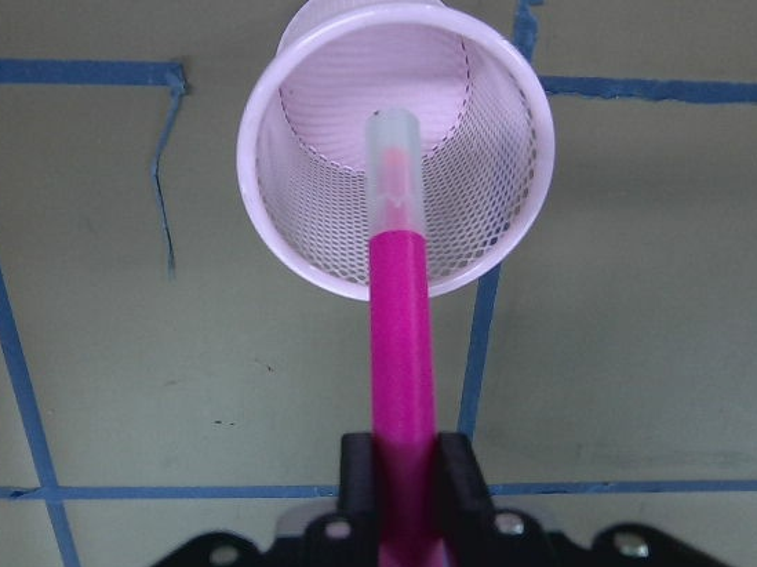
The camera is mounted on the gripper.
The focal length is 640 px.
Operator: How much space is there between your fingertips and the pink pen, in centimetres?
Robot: 4.0 cm
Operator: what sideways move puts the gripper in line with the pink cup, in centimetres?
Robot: 3.5 cm to the right
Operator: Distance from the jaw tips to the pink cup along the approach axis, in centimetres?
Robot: 5.9 cm
